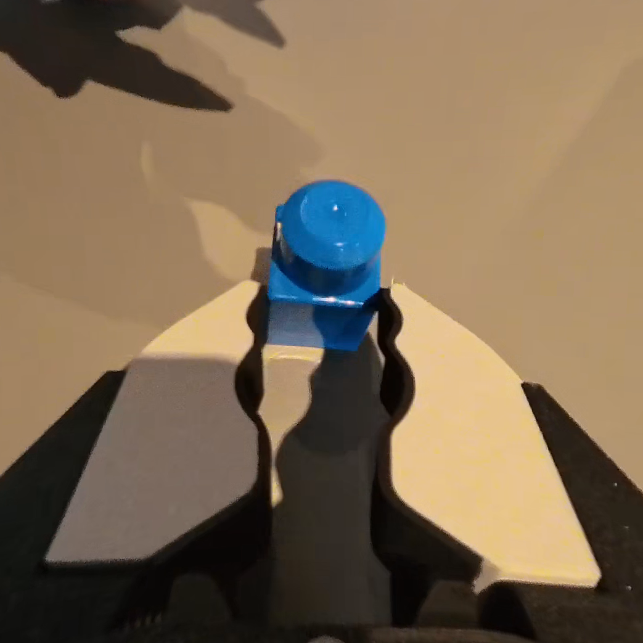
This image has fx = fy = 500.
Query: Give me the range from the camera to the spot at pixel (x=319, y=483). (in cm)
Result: Approx. 15.6 cm.
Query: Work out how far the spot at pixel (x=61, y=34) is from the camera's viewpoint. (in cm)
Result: Approx. 20.9 cm.
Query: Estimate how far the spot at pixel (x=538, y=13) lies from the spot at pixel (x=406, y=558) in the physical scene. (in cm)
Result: Approx. 27.9 cm.
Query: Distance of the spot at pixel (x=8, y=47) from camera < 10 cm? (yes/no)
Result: No.
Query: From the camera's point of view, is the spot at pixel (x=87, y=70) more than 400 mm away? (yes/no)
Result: No.
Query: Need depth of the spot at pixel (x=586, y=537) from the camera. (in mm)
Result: Approx. 68 mm.
